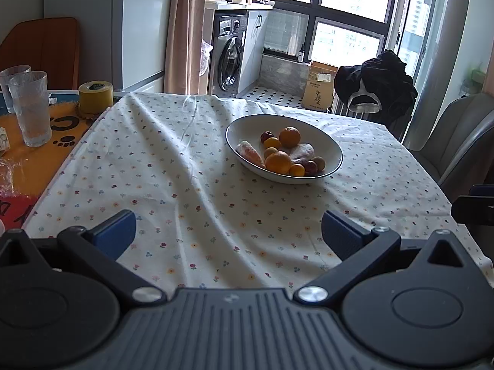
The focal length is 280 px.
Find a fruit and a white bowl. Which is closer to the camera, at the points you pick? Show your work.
Fruit: pixel (278, 163), depth ≈ 42.5 cm
White bowl: pixel (248, 128), depth ≈ 53.2 cm
Depths: 42.5 < 53.2
Answer: fruit
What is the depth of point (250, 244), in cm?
32.8
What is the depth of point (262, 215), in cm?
37.6
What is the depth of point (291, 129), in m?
0.518
